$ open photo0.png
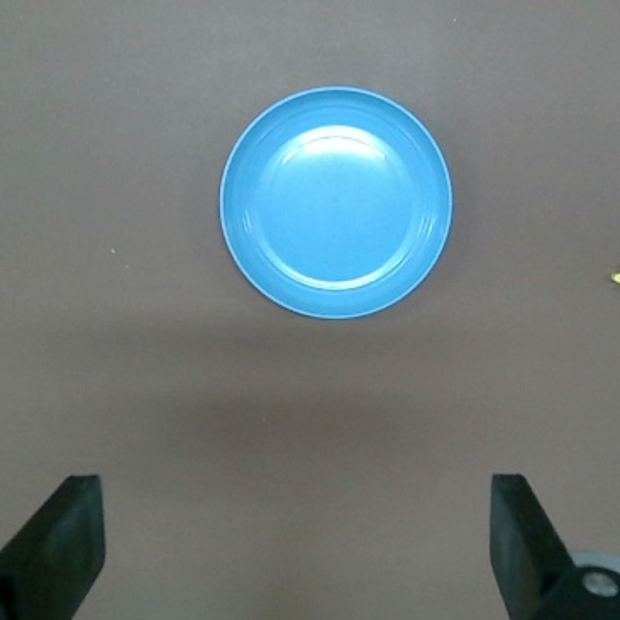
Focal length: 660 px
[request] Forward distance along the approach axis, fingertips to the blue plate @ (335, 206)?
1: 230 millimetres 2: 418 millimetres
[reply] 2
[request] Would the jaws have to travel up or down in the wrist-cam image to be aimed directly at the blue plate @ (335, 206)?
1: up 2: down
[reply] 1
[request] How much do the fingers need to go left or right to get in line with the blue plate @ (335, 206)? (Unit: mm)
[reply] 6 millimetres to the right
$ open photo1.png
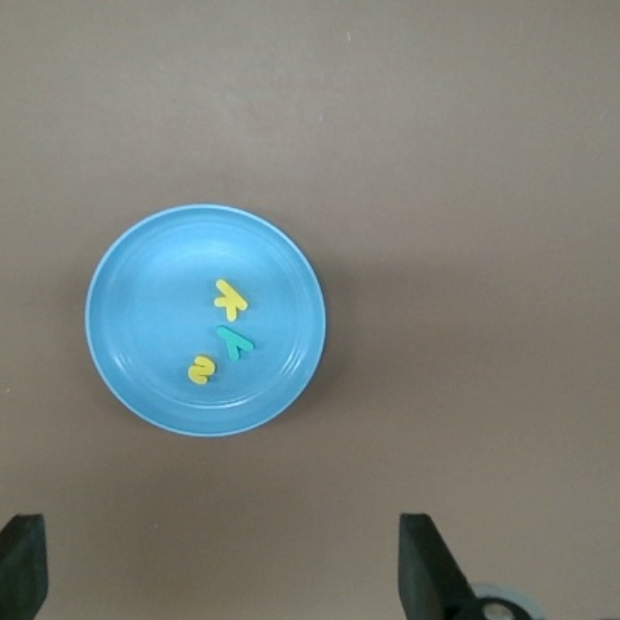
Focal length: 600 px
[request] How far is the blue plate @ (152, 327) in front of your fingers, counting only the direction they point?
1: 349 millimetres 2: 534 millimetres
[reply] 1
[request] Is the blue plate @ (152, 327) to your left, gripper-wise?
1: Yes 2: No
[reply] 1
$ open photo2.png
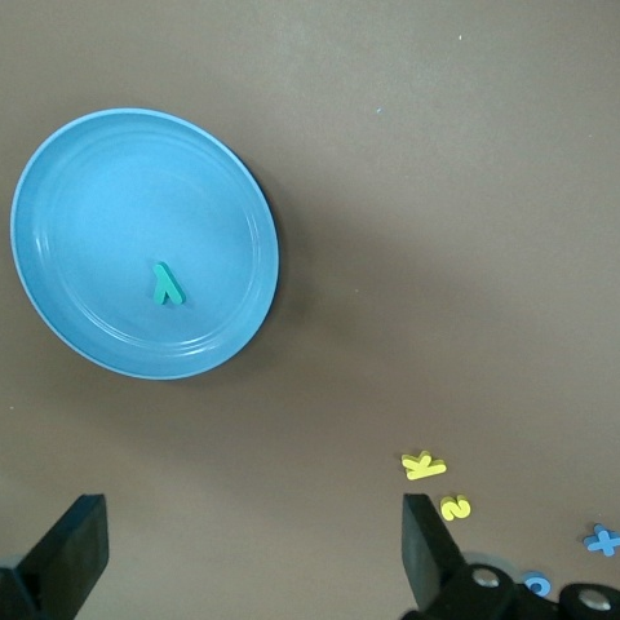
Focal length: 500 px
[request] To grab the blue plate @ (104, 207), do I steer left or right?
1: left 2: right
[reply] 1
